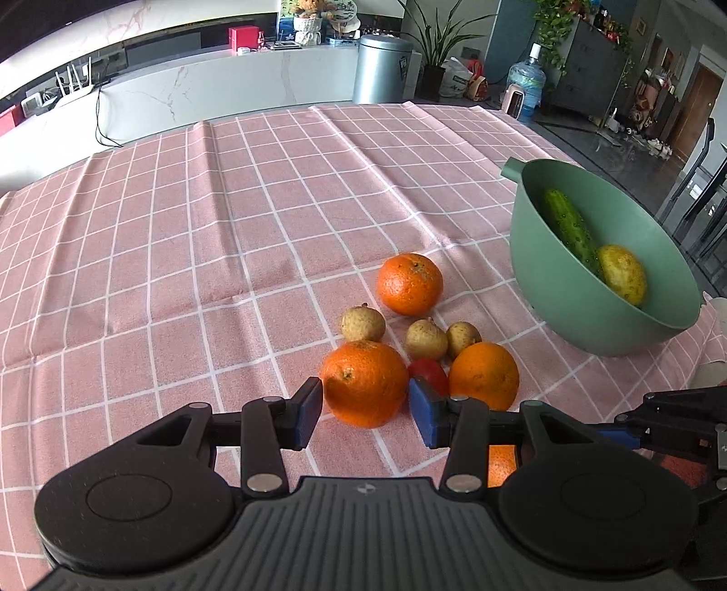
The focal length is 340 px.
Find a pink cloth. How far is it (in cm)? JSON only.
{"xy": [172, 269], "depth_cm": 23.1}
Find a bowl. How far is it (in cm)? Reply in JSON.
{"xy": [574, 302], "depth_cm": 18.9}
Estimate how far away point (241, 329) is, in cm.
21.0
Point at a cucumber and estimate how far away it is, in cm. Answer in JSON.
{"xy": [561, 216], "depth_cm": 24.7}
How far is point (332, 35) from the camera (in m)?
1.371
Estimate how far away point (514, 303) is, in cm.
25.5
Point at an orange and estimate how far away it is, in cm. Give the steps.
Location: (364, 376)
Edges: (356, 426), (370, 341)
Apparent size = √((370 − 356)² + (426 − 341)²) = 86 px
Physical size ≈ 4.3 cm
Depth = focal length × physical size / apparent size = 340 × 4.3 / 86 = 17.0 cm
